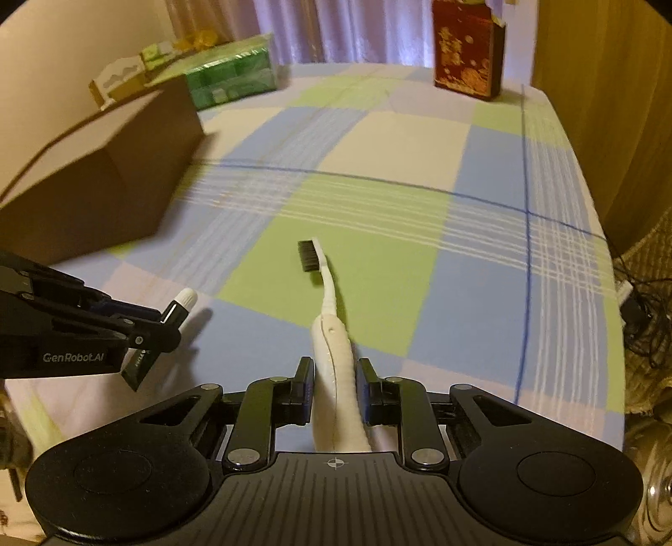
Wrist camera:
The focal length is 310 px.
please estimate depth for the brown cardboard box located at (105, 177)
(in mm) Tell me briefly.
224 mm from the camera.

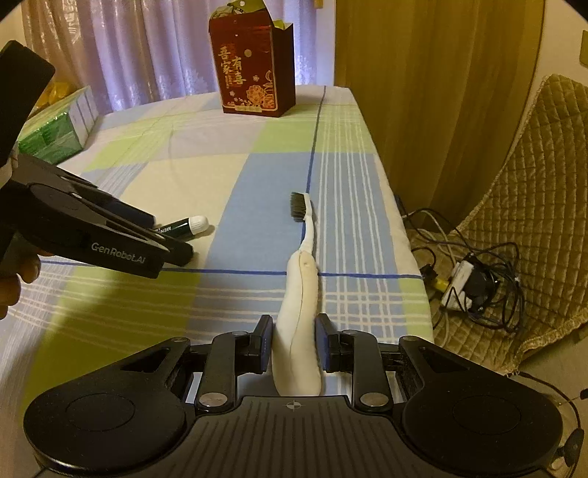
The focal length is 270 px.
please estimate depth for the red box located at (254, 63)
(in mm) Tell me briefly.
314 mm from the camera.

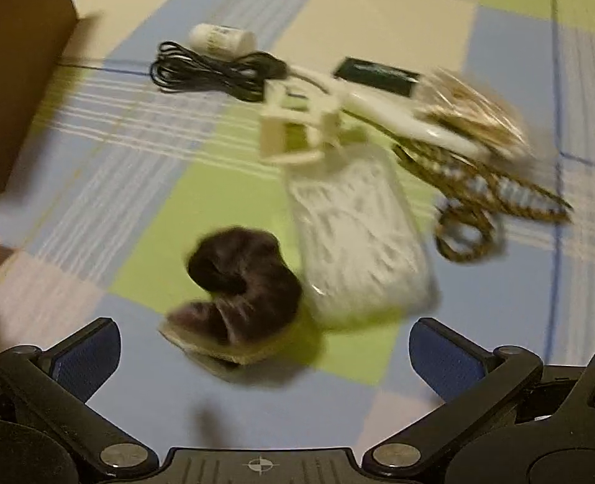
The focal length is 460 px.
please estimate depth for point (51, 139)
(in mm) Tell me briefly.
307 mm from the camera.

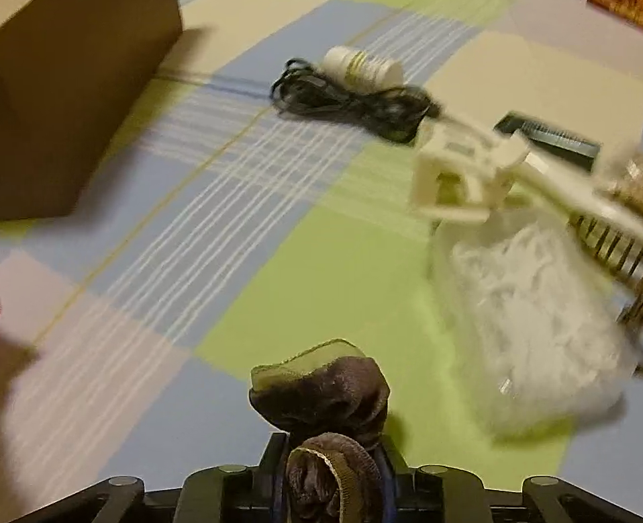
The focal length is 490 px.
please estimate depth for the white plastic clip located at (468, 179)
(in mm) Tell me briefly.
188 mm from the camera.

